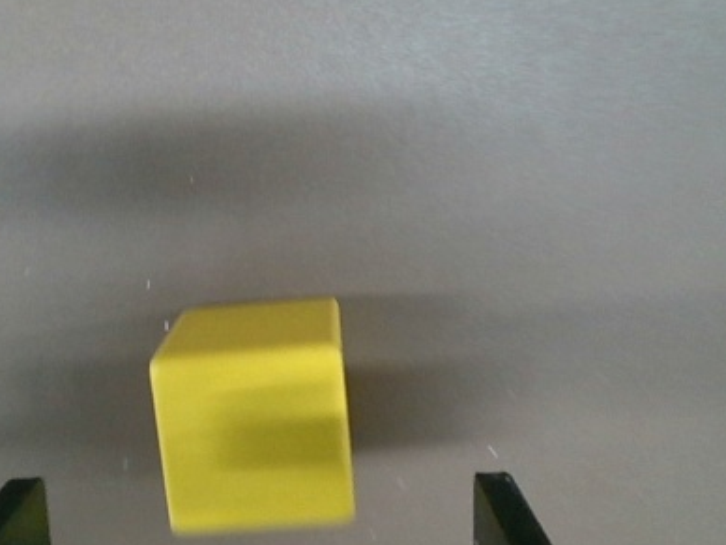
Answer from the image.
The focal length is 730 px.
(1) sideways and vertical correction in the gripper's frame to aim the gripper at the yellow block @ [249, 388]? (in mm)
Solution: 3 millimeters to the left; 22 millimeters up
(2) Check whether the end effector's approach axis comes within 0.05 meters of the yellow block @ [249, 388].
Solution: yes
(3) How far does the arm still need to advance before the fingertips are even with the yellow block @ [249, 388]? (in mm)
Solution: 7 millimeters
